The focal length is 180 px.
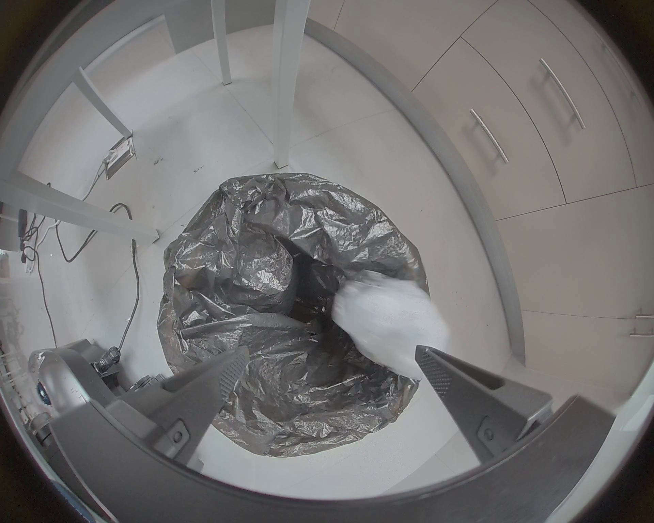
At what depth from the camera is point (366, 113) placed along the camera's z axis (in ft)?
1.43

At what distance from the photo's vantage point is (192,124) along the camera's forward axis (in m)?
0.32

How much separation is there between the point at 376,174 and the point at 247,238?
1.364 feet

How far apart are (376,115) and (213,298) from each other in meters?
0.63

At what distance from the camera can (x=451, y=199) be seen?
48.8cm

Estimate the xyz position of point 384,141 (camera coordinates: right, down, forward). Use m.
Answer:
(0.166, -0.350, 0.440)

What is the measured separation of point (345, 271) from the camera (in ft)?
0.41

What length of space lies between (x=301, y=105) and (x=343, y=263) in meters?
0.52

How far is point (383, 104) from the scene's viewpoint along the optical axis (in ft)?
1.49

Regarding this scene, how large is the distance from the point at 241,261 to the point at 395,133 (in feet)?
1.92

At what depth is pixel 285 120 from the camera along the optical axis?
0.24 meters

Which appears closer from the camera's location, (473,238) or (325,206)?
(325,206)

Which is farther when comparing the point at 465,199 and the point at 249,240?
the point at 465,199

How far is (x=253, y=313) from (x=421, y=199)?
0.51 metres

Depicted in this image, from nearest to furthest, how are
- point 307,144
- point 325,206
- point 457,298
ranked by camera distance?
point 325,206 < point 307,144 < point 457,298

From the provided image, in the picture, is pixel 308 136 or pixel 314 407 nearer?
pixel 314 407

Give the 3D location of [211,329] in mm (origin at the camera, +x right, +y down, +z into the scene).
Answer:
(-79, 46, 103)

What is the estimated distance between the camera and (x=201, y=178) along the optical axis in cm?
32.3

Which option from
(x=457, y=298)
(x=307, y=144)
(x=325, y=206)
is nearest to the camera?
(x=325, y=206)

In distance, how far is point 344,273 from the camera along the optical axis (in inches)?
4.96

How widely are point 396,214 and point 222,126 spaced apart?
0.51 meters

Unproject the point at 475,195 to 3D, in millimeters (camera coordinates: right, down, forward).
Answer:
(471, -211, 440)

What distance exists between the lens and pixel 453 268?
0.47 meters
